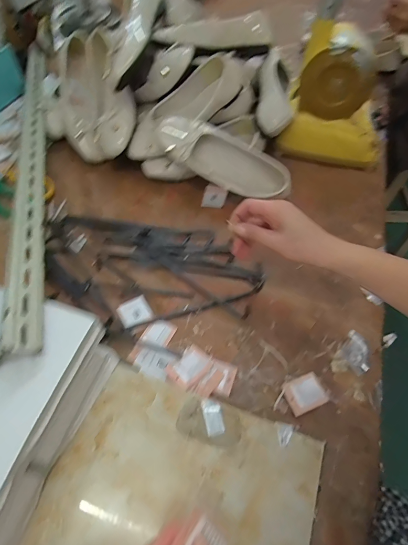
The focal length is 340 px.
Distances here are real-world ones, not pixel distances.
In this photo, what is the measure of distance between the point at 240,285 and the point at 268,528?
0.292 m

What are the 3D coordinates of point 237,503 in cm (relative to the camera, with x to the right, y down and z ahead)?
(3.5, 24.1, 35.3)

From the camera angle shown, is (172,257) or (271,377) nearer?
(271,377)

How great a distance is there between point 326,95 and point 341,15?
25.13 inches

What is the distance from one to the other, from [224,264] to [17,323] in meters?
0.309

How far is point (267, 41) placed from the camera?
673mm

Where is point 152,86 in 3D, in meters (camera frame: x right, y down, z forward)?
(-0.096, -0.349, 0.636)

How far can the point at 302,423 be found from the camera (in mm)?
409

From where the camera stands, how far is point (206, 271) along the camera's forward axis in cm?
52.9

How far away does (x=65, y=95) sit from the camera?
63.9cm

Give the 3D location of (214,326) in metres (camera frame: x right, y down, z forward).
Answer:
(0.015, 0.074, 0.468)

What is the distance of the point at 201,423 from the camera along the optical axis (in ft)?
1.299

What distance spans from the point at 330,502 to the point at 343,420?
90 mm

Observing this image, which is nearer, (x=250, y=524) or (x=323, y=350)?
(x=250, y=524)

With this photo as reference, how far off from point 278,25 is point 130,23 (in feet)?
2.586

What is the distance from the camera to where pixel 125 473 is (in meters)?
0.365

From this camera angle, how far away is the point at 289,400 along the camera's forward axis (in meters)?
0.419

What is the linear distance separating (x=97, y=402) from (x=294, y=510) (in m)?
0.245

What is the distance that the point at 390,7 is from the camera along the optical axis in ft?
2.379

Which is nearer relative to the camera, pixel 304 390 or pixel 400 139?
pixel 304 390

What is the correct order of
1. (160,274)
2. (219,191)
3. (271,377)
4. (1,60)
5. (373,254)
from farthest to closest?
(1,60) → (219,191) → (160,274) → (271,377) → (373,254)

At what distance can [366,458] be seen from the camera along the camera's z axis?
0.396 meters

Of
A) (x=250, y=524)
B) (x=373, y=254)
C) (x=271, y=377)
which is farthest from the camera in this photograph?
(x=271, y=377)
